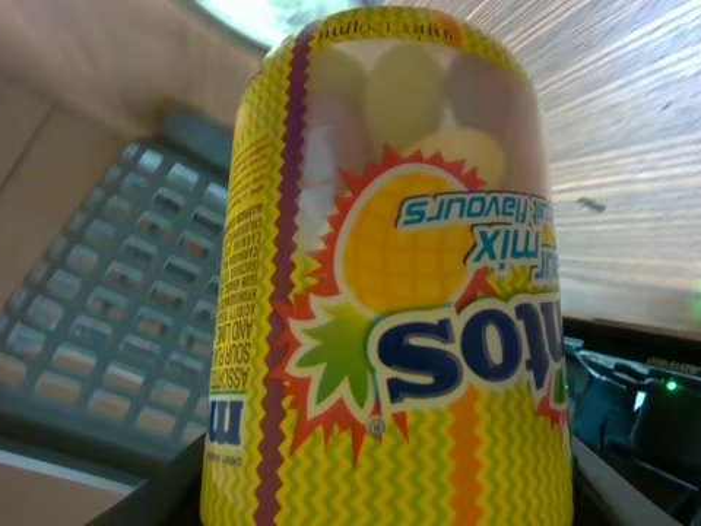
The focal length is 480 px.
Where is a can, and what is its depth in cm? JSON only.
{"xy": [389, 415], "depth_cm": 5.9}
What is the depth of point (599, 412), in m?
0.451
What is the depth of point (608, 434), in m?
0.426
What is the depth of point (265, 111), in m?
0.075
